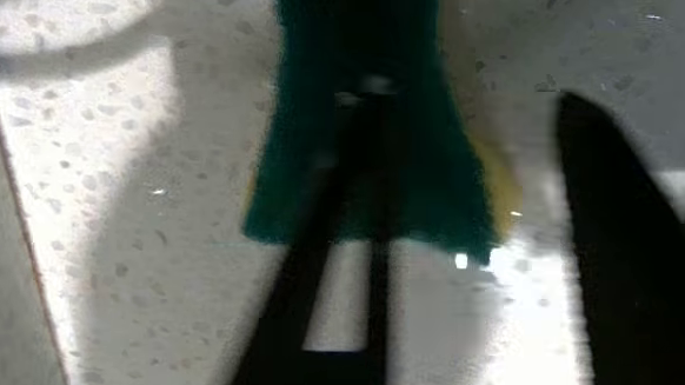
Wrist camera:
Camera-to-pixel [238, 134] range? Approx. 18.5cm
Guess how far pixel [203, 134] is from the lens. Approx. 18.6cm
I want to know how far pixel [241, 192] is from the camera. Approx. 19.3cm
Find the depth of pixel [40, 19]. Approx. 17.4cm
I want to know how far pixel [61, 87] is from the camera. Approx. 18.2cm
Which of pixel [165, 287] or pixel [226, 59] is the shorter distance from the camera? Pixel [226, 59]
